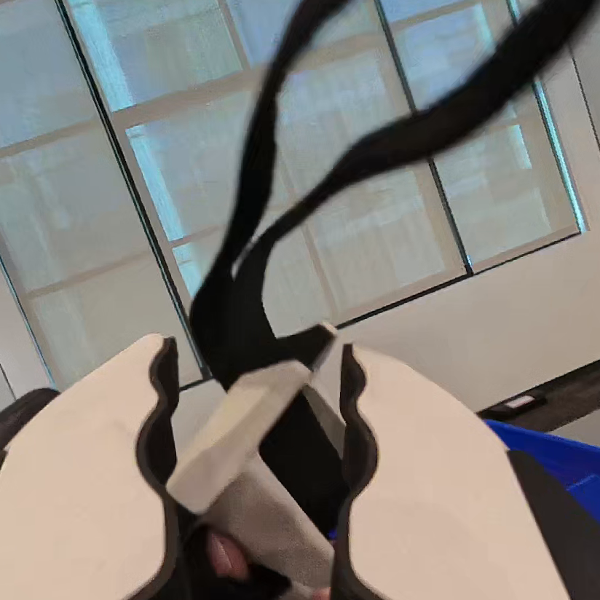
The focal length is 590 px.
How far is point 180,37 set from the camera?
10.049 ft

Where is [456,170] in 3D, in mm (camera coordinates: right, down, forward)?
(827, -656, 3364)

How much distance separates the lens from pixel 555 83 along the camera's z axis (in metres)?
3.439

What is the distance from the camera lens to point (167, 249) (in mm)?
2973

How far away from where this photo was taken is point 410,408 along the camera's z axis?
0.102 m

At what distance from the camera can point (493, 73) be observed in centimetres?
8.7

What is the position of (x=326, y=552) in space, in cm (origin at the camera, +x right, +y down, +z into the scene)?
(0.7, 7.5, 16.2)

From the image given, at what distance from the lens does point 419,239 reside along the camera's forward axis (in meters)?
3.286

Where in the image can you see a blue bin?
(579, 475)

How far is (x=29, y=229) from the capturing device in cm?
281.9

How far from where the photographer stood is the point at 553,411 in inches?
117.70
